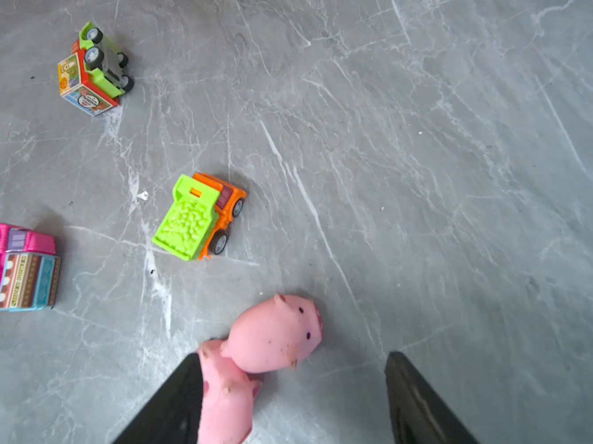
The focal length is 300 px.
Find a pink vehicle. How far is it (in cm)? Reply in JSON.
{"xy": [19, 251], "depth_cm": 17.2}
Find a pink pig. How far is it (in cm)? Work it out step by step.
Location: (276, 334)
Endpoints: (232, 359), (319, 313)
Apparent size = √((319 - 232)² + (359 - 313)²) = 98 px
Physical size ≈ 4.6 cm
Distance from the camera = focal length × physical size / apparent size = 300 × 4.6 / 98 = 14.1 cm
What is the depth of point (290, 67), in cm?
21.3
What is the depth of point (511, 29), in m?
0.199
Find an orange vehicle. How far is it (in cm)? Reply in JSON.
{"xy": [232, 196], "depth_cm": 17.3}
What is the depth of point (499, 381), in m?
0.144
